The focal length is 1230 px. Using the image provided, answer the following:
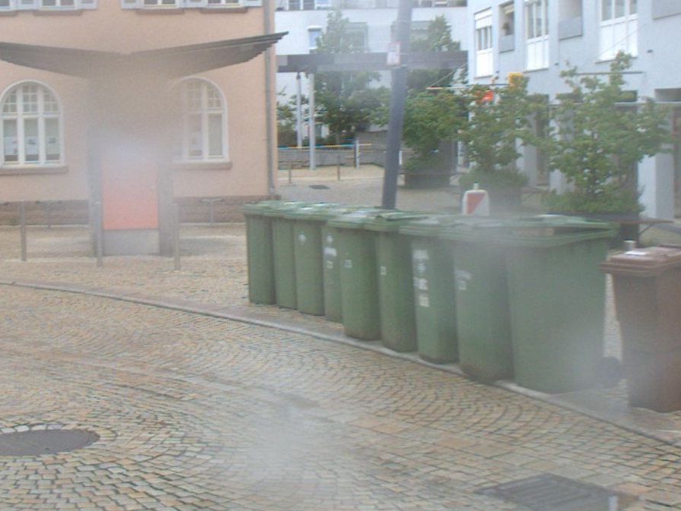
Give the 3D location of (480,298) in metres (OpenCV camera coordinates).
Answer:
(0.97, 0.28, 8.69)

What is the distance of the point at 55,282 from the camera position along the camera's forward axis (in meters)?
16.4

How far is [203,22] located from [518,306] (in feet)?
73.5

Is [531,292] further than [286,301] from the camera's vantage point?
No

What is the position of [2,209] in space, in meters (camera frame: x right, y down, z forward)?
(-8.20, -1.05, 29.38)

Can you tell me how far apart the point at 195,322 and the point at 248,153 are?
58.5 feet

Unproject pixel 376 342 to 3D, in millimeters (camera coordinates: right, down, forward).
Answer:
(305, 710, 10662)

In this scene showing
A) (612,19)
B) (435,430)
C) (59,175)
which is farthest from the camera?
(612,19)

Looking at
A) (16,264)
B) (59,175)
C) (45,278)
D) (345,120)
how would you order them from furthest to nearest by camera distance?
(345,120)
(59,175)
(16,264)
(45,278)

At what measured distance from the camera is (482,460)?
22.9 feet

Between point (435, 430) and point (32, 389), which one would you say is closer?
point (435, 430)

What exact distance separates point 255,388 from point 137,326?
137 inches

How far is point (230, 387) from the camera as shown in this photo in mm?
9690

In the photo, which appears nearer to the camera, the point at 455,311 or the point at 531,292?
the point at 531,292

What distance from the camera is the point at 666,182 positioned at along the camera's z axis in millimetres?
28570

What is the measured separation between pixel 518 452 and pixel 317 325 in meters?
4.97

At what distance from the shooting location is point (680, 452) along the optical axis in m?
6.89

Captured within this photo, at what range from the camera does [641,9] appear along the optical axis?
29095mm

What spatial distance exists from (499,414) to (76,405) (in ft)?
10.2

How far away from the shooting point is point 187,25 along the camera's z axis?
97.1ft

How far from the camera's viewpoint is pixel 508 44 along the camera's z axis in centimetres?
4283

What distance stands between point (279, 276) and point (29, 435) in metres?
5.76

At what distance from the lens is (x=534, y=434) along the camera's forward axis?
7.47 meters
